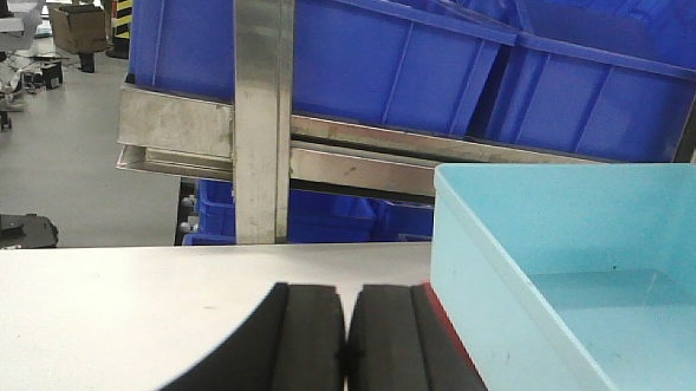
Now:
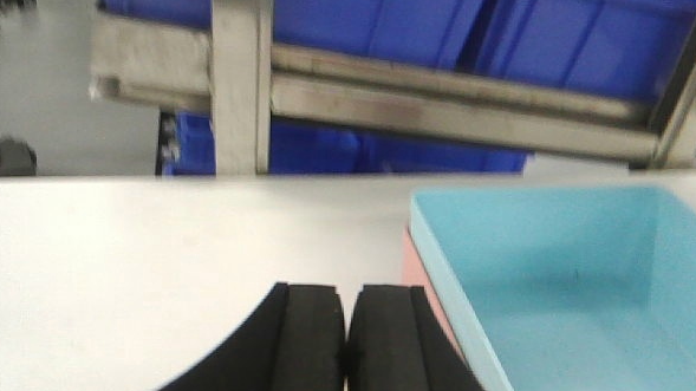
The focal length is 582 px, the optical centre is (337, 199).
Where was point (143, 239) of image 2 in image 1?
[164, 301]
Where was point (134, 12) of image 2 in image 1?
[161, 86]
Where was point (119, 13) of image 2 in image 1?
[147, 86]
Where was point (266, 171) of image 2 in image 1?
[285, 240]
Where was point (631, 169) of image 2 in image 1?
hidden
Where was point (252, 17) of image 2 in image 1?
[272, 87]
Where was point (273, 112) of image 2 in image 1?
[292, 179]
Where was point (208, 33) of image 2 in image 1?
[231, 104]
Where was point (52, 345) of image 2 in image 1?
out of view
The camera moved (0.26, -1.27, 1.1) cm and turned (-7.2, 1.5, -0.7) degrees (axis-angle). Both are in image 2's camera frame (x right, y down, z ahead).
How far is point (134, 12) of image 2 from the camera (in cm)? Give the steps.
Same point in image 1: (161, 86)
Lens distortion: small
With the camera's turn undone = (161, 86) rotated by (7.2, -1.5, 0.7) degrees = (140, 4)
Disparity in y = 4 - 12 = -8 px, too small to triangulate
Estimated depth ~ 61.6 cm
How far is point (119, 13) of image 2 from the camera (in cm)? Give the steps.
Same point in image 1: (147, 86)
Lens distortion: small
With the camera's turn undone = (147, 86) rotated by (7.2, -1.5, 0.7) degrees = (125, 4)
Disparity in y = 4 - 13 = -9 px, too small to triangulate
Estimated depth ~ 61.3 cm
